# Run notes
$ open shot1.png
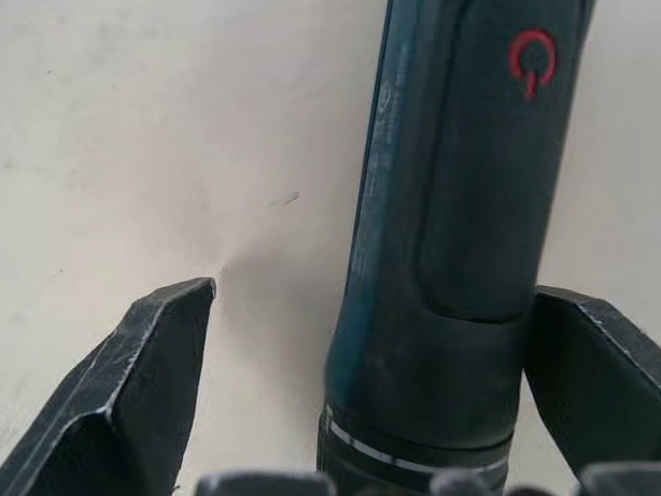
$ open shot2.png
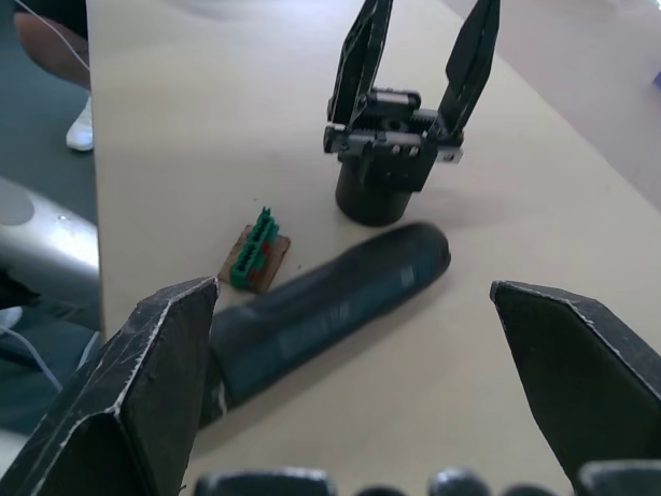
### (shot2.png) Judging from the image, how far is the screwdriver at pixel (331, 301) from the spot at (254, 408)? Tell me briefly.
Estimated: 0.055 m.

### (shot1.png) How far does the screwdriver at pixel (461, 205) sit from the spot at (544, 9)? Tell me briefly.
Close to 0.034 m.

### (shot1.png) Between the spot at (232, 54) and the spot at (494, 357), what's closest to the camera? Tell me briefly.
Going with the spot at (494, 357).

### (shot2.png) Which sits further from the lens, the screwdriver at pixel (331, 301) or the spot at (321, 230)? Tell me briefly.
I'd go with the spot at (321, 230).

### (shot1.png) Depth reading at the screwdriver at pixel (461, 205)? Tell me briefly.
Around 0.072 m.

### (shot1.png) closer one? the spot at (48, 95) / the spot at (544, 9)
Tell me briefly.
That would be the spot at (544, 9).

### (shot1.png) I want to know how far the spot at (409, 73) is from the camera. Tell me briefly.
0.071 m or so.

